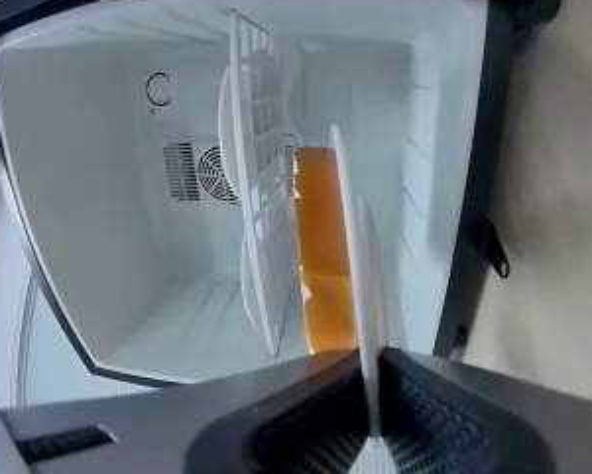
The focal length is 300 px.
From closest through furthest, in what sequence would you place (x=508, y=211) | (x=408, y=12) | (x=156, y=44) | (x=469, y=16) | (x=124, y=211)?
(x=469, y=16), (x=408, y=12), (x=508, y=211), (x=156, y=44), (x=124, y=211)

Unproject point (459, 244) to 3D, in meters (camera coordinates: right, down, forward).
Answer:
(0.130, 0.008, 0.215)

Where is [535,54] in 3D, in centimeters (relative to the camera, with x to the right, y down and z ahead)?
(16.6, -13.4, 14.4)

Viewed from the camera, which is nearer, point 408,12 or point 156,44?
point 408,12

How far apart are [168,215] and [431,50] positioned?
447 millimetres

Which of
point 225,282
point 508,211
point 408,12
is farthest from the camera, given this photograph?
point 225,282

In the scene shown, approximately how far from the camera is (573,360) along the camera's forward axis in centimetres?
12.2

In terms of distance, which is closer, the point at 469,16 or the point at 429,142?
the point at 469,16

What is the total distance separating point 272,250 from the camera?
345mm

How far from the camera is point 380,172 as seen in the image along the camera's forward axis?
39.7 centimetres

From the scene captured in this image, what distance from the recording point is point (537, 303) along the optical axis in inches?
6.51

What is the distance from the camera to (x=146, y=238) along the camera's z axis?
0.48 m

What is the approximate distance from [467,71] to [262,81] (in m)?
0.19

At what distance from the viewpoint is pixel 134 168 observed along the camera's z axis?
1.447ft

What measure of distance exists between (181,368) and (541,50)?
1.585ft

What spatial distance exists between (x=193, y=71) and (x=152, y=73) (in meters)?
0.07

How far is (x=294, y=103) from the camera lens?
1.247 feet

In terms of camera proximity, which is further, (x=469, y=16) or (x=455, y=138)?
(x=455, y=138)

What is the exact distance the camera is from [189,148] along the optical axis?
1.427 feet

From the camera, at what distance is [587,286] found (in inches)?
4.61

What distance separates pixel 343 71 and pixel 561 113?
0.912 ft

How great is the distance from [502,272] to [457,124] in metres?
0.12

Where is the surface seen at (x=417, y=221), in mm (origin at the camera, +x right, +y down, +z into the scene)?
(132, -16, 306)
